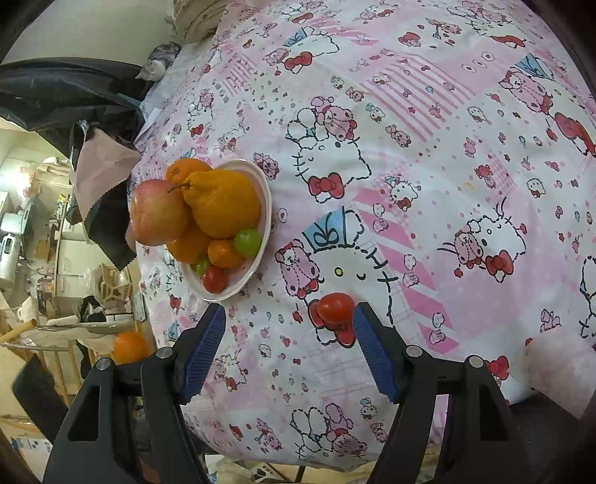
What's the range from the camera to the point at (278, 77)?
28.6 cm

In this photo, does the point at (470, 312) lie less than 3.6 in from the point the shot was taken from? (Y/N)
N

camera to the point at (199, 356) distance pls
7.9 cm

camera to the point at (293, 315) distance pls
23.8 cm

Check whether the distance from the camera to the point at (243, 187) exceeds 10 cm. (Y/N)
Y

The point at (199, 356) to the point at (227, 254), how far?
19.4 cm

